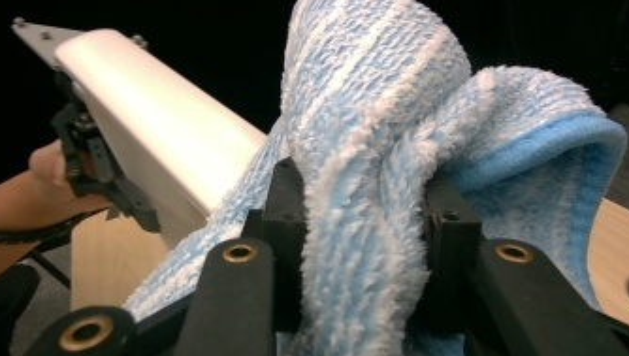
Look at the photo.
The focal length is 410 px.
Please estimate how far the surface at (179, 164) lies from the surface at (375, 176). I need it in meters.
0.096
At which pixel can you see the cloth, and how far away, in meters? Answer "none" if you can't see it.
(388, 115), 0.082 m
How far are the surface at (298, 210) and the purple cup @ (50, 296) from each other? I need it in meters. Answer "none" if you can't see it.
none
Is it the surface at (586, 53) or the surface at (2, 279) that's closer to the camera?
surface at (2, 279)
